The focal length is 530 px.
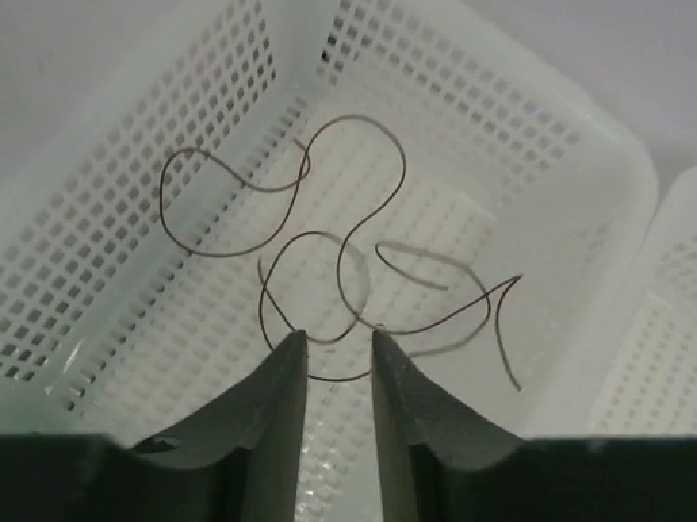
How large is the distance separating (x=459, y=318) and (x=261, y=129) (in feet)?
0.612

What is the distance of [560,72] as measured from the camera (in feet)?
1.046

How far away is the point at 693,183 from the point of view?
309 mm

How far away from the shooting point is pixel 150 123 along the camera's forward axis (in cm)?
27.6

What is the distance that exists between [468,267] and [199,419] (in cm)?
31.2

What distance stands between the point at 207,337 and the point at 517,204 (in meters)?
0.227

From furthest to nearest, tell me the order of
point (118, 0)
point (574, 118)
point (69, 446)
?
point (574, 118) → point (118, 0) → point (69, 446)

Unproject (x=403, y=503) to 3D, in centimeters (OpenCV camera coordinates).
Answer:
(0.7, 3.5, 7.4)

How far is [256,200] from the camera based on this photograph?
35.9cm

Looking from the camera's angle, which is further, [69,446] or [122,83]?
[122,83]

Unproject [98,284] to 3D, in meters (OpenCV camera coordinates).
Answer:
(-0.151, 0.014, 0.308)

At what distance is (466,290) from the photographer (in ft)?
1.205

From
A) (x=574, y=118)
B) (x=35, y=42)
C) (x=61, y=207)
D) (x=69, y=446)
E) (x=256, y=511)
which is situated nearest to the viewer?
(x=69, y=446)

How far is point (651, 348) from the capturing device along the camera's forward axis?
39.3cm

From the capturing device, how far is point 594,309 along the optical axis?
0.276 m

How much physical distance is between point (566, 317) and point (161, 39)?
9.75 inches

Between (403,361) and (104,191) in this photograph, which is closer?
(403,361)

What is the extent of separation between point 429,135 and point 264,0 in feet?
0.452

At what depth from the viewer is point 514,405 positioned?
268 millimetres

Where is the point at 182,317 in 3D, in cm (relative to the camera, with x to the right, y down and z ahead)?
(-10.8, 3.6, 33.1)

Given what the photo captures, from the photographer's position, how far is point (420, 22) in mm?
307

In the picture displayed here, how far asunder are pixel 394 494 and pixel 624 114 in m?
0.311

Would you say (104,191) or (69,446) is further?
(104,191)
